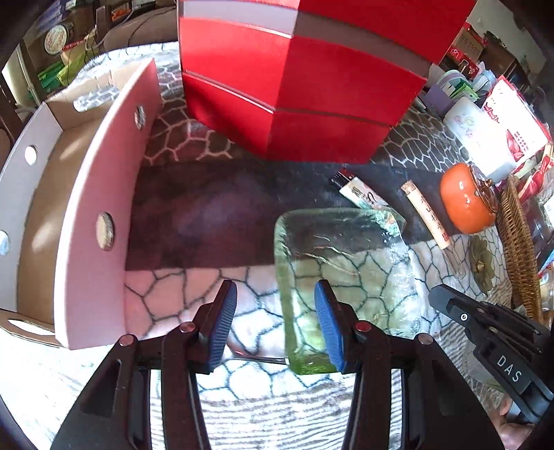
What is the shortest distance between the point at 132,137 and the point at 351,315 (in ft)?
0.645

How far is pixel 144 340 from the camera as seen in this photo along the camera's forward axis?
0.069 m

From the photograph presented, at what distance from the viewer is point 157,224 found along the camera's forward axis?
14.3 centimetres

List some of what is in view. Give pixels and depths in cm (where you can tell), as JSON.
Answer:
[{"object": "open cardboard box", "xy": [93, 208], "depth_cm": 8.8}, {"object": "wicker basket", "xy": [520, 249]}, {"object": "large red box", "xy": [297, 86], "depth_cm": 11.3}, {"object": "green glass tray", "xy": [347, 262]}]

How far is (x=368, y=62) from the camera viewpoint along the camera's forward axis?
9.3 centimetres

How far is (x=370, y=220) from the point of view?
0.570ft

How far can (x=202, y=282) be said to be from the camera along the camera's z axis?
0.135 meters

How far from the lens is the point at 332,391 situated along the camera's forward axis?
118 millimetres

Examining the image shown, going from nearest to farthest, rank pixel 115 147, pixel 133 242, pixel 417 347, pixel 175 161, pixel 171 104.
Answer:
pixel 417 347 → pixel 115 147 → pixel 133 242 → pixel 175 161 → pixel 171 104

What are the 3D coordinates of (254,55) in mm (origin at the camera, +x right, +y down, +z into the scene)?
(-14, -111, 100)

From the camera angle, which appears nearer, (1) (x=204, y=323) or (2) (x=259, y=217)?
(1) (x=204, y=323)

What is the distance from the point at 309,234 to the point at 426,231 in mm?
134

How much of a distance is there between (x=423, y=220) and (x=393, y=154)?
8.9 centimetres

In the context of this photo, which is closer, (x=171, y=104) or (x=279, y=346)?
(x=279, y=346)

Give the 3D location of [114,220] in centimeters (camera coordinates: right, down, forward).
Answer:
(-11.0, -0.8, 11.5)

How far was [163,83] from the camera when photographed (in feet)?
0.696

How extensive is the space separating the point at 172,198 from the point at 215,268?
6.7 cm

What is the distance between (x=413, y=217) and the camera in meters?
0.188
